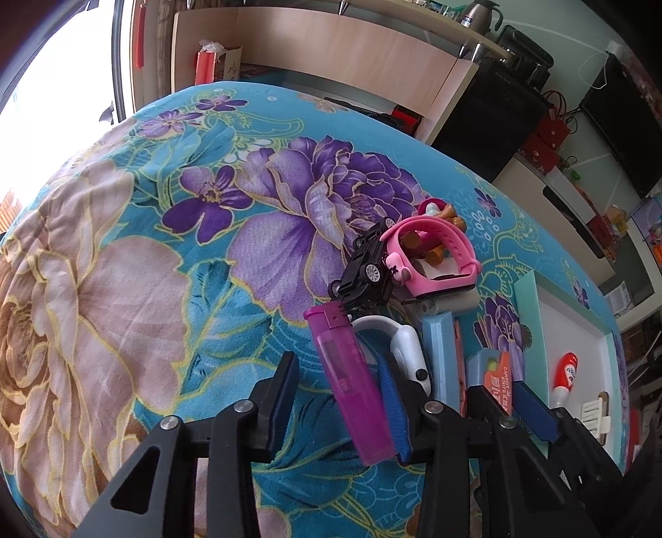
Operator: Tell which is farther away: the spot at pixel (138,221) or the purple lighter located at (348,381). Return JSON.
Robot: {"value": "spot at pixel (138,221)"}
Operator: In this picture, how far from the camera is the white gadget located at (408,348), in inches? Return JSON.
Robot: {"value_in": 4.8}
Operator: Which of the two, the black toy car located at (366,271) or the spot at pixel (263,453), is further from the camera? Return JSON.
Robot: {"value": "black toy car located at (366,271)"}
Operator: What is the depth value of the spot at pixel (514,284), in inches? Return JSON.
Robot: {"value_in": 8.7}
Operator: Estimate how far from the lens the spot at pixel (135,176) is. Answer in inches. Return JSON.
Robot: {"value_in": 5.4}
